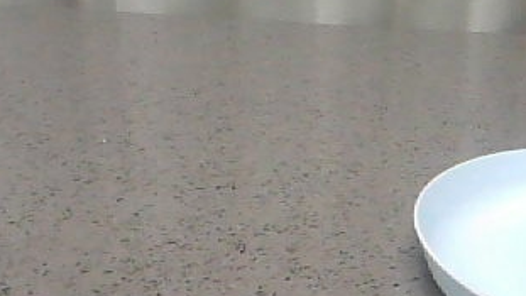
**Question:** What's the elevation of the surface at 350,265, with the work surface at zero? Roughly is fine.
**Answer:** Relative to the work surface, the height of the surface at 350,265 is 0 mm.

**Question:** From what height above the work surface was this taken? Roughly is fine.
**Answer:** The lens's height over the work surface is 154 mm.

